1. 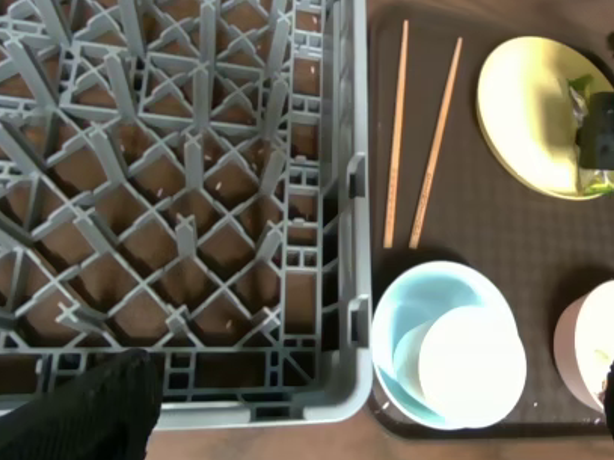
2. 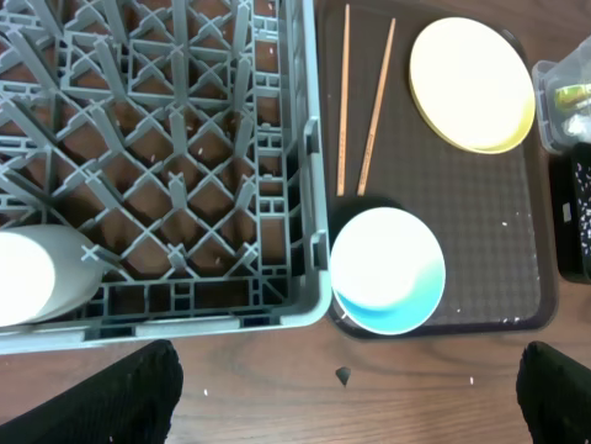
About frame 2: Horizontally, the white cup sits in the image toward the left.
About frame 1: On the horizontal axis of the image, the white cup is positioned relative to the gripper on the right.
